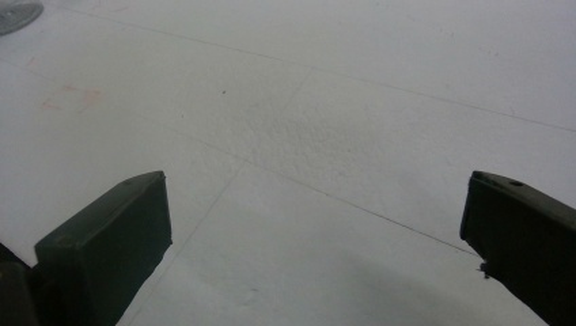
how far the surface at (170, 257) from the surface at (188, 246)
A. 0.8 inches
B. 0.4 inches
B
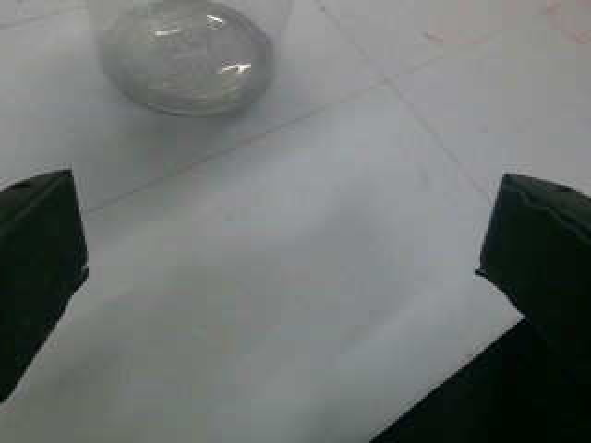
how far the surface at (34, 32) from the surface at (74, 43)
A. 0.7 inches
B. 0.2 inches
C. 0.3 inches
A
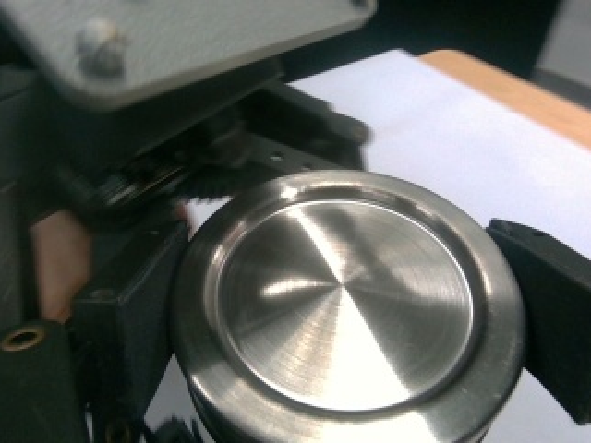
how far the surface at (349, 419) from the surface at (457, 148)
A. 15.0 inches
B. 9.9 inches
A
